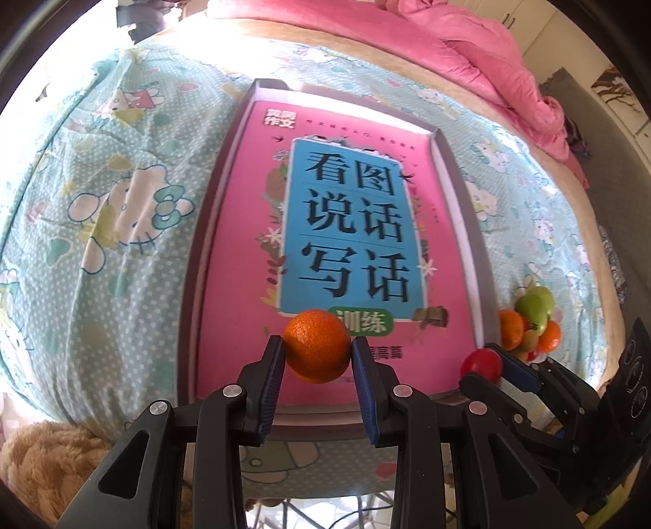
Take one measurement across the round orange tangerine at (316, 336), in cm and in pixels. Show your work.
Real size ≈ 3.8 cm
Edges: (313, 309), (323, 384)
Size in the image = sqrt((323 - 313)^2 + (384 - 309)^2) = 76 px
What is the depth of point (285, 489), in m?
0.133
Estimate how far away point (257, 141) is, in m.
0.197
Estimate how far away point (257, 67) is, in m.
0.250
